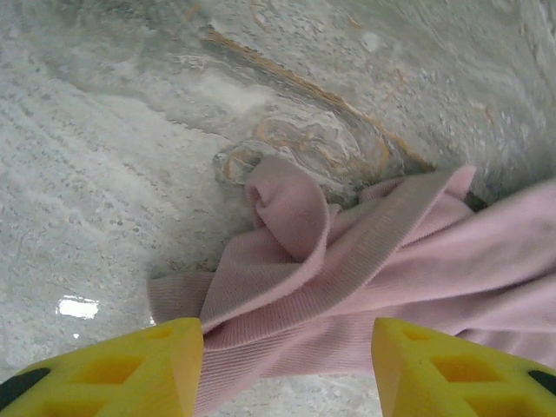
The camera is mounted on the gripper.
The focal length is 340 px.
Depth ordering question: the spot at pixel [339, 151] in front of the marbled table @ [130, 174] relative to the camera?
nope
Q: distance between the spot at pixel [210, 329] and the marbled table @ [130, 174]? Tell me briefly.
Close to 84 millimetres.
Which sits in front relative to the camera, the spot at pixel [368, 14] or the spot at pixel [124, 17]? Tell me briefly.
The spot at pixel [124, 17] sits closer.
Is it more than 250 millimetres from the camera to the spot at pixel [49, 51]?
nope
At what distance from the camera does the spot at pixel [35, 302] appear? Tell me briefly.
167 millimetres, roughly.
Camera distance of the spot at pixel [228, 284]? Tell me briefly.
Roughly 160 millimetres.
